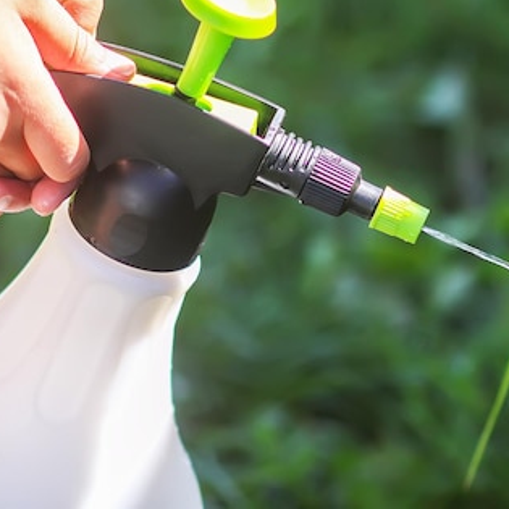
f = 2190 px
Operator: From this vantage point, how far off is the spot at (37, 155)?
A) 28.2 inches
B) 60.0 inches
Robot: A) 28.2 inches
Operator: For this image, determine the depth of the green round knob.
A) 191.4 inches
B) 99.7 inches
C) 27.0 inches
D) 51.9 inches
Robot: C) 27.0 inches
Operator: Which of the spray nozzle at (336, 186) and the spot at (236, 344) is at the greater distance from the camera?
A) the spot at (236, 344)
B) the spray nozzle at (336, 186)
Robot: A) the spot at (236, 344)
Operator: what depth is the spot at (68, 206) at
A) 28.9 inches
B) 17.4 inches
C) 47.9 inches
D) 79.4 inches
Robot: A) 28.9 inches
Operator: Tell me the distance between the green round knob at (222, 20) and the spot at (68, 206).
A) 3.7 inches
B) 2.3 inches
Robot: A) 3.7 inches
